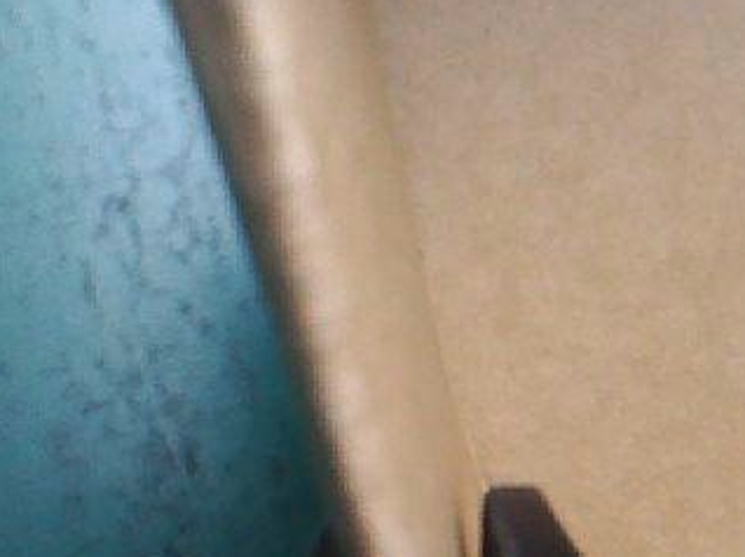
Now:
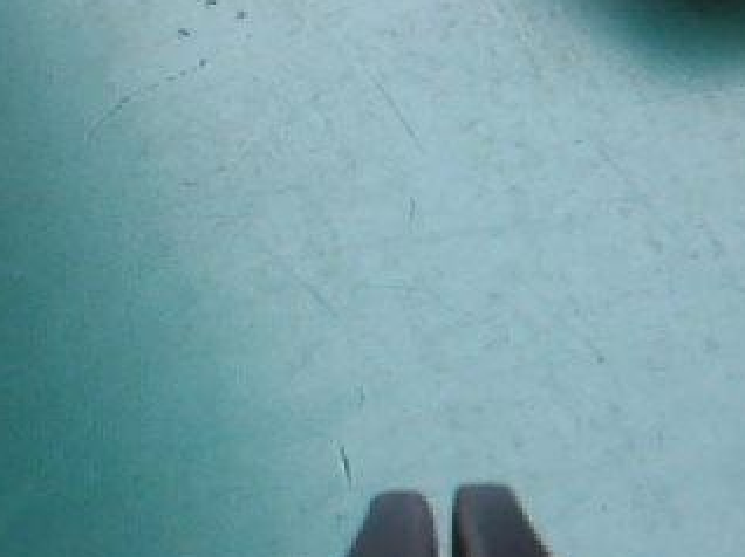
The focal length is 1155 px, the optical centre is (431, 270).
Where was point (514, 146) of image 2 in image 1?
out of view
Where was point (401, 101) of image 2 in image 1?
out of view
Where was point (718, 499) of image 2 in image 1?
out of view
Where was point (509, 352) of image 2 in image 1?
out of view
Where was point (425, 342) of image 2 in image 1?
out of view
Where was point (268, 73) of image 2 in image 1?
out of view
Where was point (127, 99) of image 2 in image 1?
out of view
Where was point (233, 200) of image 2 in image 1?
out of view
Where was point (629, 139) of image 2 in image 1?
out of view
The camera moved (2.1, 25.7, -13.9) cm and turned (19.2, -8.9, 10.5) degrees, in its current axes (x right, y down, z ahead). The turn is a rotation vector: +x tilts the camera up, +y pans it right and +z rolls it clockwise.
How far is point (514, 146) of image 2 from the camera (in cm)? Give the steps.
Match in image 1: out of view, so can't triangulate
Depth by eye: about 29.9 cm
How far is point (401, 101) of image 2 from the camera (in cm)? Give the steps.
Match in image 1: out of view, so can't triangulate
Depth by eye: about 30.9 cm
